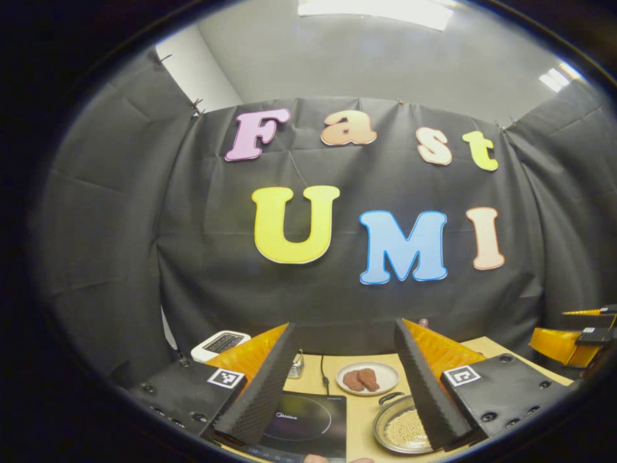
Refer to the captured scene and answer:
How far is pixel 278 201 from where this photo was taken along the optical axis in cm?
80.3

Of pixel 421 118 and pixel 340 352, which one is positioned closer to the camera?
pixel 340 352

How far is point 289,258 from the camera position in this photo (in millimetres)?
760

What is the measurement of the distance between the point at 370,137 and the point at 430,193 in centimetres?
40.4

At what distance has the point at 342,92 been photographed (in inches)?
68.82

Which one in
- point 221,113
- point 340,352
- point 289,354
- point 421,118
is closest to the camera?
point 289,354

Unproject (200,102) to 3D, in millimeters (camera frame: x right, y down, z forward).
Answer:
(-855, -1055, 1060)

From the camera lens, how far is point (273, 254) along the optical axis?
769 mm

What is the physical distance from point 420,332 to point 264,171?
0.87m

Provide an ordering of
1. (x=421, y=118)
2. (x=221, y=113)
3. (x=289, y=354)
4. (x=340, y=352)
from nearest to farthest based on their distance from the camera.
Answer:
(x=289, y=354) < (x=340, y=352) < (x=421, y=118) < (x=221, y=113)

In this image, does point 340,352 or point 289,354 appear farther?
point 340,352

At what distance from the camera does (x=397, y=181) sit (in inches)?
30.20

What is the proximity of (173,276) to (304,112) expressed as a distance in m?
1.11

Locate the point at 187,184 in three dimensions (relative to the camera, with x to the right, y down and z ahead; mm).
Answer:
(-602, -255, 862)

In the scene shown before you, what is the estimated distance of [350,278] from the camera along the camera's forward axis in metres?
0.72

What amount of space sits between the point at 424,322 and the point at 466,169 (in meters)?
0.81

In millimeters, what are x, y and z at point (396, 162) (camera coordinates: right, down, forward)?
(368, -344, 781)

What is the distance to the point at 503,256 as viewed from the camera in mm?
618

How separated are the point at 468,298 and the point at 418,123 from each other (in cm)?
99.3

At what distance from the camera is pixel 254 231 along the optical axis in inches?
31.16

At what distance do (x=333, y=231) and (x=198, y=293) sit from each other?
67.0 cm

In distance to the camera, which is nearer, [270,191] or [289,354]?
[289,354]

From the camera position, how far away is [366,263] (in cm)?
72.6
